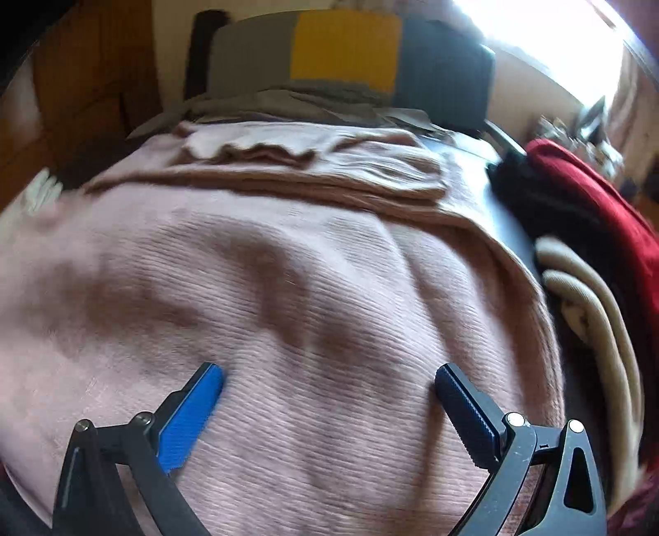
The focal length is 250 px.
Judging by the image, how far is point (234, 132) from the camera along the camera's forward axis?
21.1 cm

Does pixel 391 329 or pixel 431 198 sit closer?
pixel 391 329

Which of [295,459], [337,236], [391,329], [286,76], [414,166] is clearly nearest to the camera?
[295,459]

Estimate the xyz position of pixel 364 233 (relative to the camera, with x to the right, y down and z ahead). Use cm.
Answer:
(2.2, -3.3, 15.6)

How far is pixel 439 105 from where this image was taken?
0.635m

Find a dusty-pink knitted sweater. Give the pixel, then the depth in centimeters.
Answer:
(297,288), 12.6 centimeters

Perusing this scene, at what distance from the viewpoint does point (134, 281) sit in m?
0.116

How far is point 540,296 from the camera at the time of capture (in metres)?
0.116

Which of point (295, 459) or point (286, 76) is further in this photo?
point (286, 76)

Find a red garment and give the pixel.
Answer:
(593, 205)

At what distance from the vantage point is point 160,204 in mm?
160

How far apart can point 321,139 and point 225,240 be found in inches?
5.47

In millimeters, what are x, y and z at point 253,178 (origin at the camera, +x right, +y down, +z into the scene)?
(-59, -84, 178)

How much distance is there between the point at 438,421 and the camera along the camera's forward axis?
0.310 feet

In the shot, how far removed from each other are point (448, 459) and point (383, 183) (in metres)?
0.180

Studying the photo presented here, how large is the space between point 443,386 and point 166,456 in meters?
0.108

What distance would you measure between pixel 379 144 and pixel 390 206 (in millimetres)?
102

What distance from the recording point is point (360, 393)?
101 mm

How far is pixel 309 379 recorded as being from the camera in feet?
0.344
